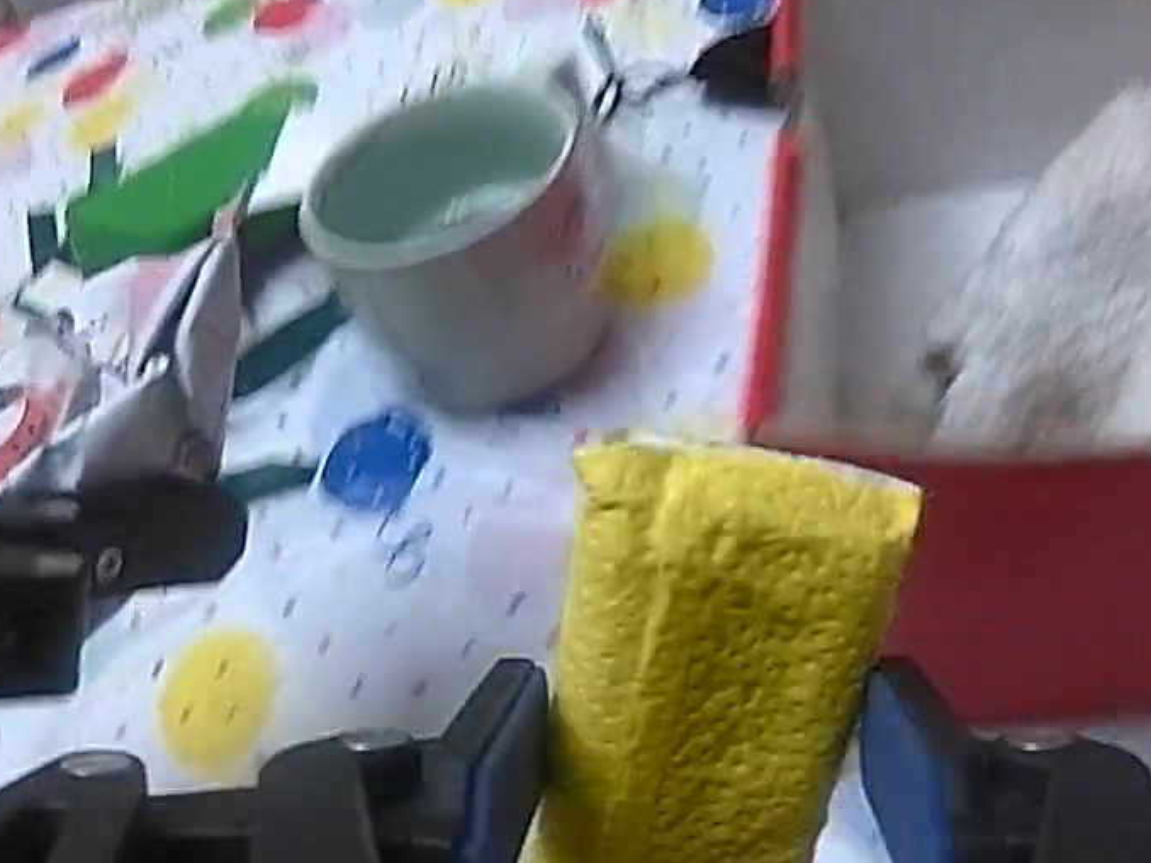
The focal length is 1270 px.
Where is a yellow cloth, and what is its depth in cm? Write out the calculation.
Pixel: (732, 585)
Opposite edges: (552, 723), (838, 764)
Span in pixels = √((838 − 552)² + (764 − 723)²) = 289 px
Physical span ≈ 3.4 cm
Distance = focal length × physical span ÷ span in pixels = 1270 × 3.4 ÷ 289 = 14.9 cm
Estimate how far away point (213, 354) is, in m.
0.20
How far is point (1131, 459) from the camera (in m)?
0.20
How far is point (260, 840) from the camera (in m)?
0.09
